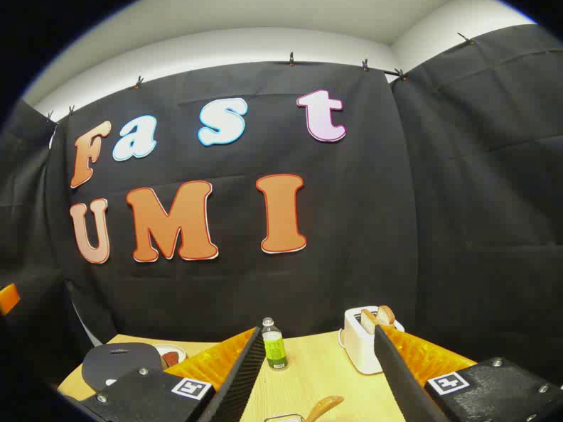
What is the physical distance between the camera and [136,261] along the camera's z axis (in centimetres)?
76.0

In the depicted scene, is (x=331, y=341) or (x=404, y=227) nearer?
(x=331, y=341)

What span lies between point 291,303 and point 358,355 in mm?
385

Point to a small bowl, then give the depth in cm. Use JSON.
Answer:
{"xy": [170, 355], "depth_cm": 59.5}

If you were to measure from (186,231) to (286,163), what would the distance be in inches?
18.17

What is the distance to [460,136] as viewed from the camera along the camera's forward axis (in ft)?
1.970

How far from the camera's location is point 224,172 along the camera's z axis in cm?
80.0

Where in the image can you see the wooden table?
(348, 408)

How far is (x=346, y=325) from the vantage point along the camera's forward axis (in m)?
0.589

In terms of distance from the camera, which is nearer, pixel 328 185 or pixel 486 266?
pixel 486 266

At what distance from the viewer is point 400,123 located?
86.8 centimetres

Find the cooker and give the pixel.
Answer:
(119,364)

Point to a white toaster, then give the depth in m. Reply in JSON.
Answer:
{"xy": [364, 337], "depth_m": 0.439}

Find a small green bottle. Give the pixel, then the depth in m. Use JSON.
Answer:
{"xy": [274, 346], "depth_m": 0.530}

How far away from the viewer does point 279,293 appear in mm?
804

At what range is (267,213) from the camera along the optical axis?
80.9 cm

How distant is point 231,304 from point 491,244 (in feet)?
3.177

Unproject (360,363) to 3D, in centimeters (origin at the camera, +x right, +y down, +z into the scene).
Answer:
(19.3, 45.6, 44.2)

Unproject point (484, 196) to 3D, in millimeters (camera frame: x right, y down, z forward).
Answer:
(660, -75, 523)

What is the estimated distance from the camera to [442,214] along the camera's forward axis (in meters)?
0.705

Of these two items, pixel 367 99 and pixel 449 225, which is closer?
pixel 449 225

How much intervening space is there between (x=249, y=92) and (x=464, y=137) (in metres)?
0.862
